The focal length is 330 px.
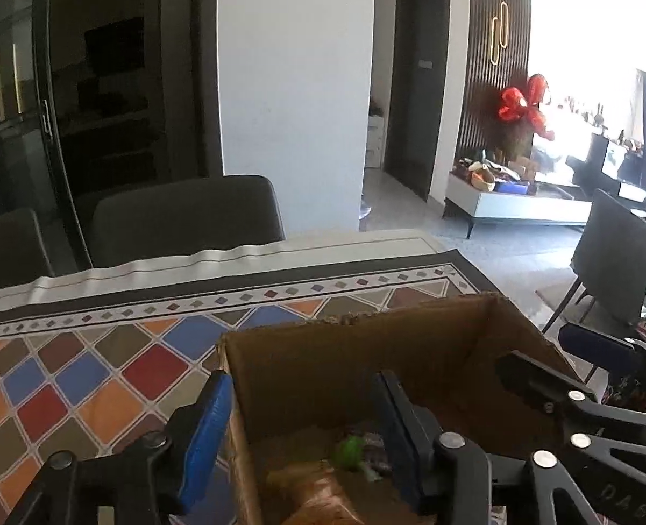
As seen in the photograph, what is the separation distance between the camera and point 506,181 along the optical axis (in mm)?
2092

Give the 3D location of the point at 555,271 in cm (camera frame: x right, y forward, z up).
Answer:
(174.2, 203.4, -2.5)

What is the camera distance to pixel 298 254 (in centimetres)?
58.1

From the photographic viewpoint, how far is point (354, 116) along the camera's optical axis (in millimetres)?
1277

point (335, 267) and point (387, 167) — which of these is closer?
point (335, 267)

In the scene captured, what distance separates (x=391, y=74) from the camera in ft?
9.769

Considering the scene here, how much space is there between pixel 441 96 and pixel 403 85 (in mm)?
741

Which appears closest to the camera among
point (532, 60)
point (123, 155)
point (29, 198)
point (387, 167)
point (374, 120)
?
point (29, 198)

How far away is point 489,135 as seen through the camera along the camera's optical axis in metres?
2.282

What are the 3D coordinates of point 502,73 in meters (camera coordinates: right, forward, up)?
(1.409, 1.997, 1.495)

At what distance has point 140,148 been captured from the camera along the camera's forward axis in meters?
2.666

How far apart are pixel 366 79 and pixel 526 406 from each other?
130.5 centimetres

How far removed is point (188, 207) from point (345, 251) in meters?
0.303

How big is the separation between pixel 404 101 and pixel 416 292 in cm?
323.1

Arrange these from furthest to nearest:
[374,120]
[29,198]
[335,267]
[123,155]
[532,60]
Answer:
[374,120] → [123,155] → [532,60] → [29,198] → [335,267]

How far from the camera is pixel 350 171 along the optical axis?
1.411 meters

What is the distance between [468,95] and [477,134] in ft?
1.087

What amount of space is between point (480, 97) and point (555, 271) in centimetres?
141.0

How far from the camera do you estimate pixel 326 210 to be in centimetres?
147.8

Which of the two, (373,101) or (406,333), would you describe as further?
(373,101)

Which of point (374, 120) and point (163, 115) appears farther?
point (374, 120)

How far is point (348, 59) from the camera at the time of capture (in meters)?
1.135

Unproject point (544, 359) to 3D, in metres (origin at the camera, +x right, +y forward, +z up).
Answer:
(0.175, 0.209, -0.070)
